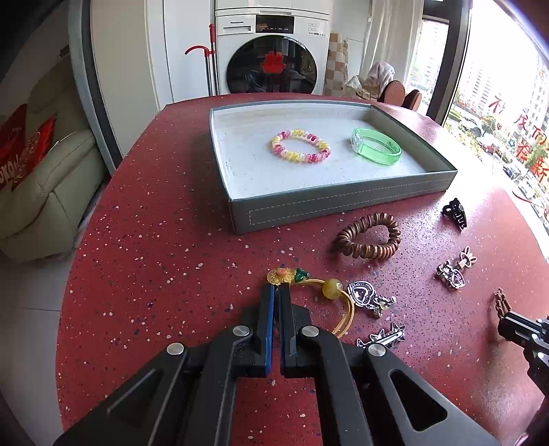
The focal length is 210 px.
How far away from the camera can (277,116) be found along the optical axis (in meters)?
0.290

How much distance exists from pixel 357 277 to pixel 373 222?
0.153 ft

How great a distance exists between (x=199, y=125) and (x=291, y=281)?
0.299 metres

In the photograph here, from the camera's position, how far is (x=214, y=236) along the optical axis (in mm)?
163

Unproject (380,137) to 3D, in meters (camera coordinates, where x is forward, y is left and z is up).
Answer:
(0.259, -0.151, 0.141)

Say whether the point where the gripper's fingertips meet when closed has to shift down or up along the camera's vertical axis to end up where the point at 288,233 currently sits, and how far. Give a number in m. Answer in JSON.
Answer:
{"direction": "up", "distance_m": 0.036}

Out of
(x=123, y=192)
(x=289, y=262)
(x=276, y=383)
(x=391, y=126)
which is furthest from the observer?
(x=391, y=126)

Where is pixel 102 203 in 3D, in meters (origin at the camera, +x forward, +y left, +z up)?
(0.186, 0.207, 0.037)

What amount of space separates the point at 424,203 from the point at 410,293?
0.125 metres

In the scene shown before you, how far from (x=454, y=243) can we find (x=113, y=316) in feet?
1.053

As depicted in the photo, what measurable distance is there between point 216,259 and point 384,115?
358mm

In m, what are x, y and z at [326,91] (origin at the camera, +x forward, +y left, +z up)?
(1.077, -0.311, 0.890)

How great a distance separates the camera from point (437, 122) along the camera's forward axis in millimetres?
755

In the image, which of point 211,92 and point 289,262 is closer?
point 289,262

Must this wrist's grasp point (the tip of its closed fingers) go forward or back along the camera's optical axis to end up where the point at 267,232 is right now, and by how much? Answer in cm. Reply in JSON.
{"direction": "forward", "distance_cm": 3.6}

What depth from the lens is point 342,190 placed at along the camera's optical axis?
15.8cm

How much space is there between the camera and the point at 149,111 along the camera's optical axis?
0.674 m

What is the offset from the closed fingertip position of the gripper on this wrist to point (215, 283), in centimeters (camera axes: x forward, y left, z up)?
(0.8, 4.2, 0.1)

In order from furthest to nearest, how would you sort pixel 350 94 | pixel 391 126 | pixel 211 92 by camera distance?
pixel 350 94 > pixel 211 92 > pixel 391 126

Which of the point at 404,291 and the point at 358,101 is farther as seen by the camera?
the point at 358,101

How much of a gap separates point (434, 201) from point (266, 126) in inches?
9.76

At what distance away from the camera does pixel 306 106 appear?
11.51 inches

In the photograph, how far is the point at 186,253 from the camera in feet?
0.502

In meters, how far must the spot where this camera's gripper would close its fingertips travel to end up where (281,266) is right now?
0.022

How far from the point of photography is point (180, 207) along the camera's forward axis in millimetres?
183

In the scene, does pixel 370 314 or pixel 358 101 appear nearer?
pixel 370 314

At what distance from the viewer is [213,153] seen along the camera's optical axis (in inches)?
9.41
